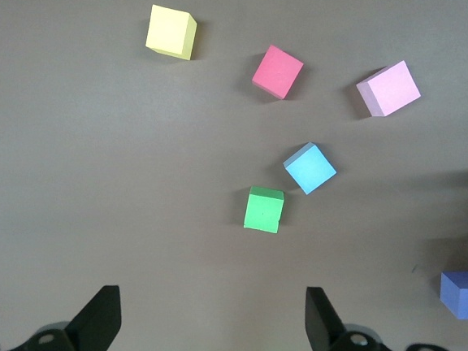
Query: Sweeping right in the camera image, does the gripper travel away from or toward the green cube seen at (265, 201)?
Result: toward
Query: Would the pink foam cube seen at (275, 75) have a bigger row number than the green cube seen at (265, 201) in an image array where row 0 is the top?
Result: no
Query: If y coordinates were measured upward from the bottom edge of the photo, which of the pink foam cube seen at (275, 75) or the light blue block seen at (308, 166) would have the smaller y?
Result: the light blue block
